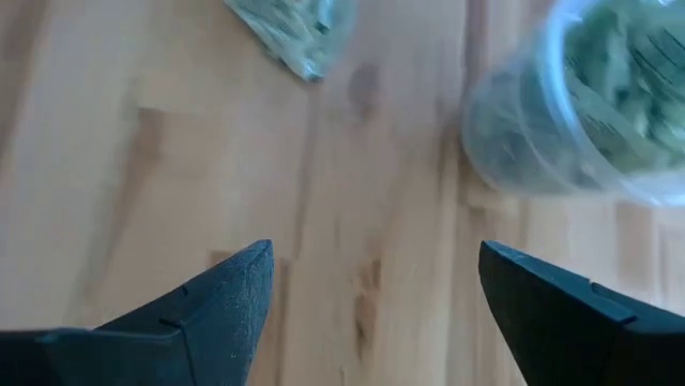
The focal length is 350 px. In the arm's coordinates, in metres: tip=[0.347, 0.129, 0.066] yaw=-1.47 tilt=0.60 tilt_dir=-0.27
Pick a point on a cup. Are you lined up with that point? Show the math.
Cup: pixel (596, 99)
Where the gripper would land if it went straight down: (332, 257)
Offset right in the picture ≈ 0.114 m
Offset up in the picture ≈ 0.074 m
Picture right, in the arm's axes = (cos(yaw), sin(yaw)) = (cos(-1.47), sin(-1.47)) = (0.101, -0.995)
Picture up, in the arm's axes = (-sin(yaw), cos(yaw)) = (0.995, 0.101)
Move = offset right × picture right + offset up × picture up = 0.114 × (0.101, -0.995) + 0.074 × (0.995, 0.101) = (0.085, -0.106) m
New position = tip + move = (0.347, 0.129) + (0.085, -0.106) = (0.432, 0.023) m
Length of the move = √(0.085² + (-0.106)²) = 0.136 m
Lined up (within 0.02 m)? 0.136 ≥ 0.02, so no
